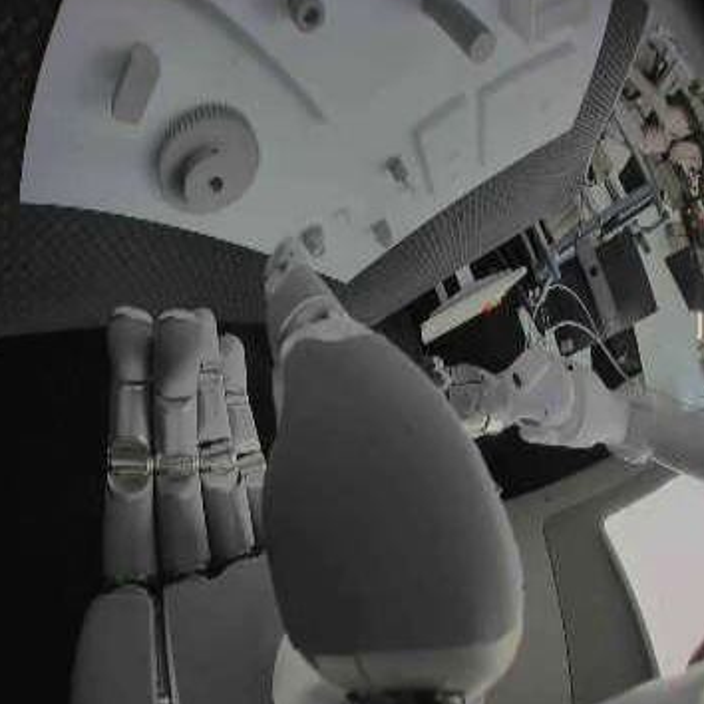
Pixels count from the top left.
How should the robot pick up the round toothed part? Grip the raised hub in its middle.
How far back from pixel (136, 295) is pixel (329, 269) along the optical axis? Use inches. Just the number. 6.7
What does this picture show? A robot hand with its thumb in front is held near a pale work surface with assorted grey parts on it, while another robot hand and some equipment are visible to the right.
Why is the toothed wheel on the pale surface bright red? The toothed wheel isn't red; it is grey.
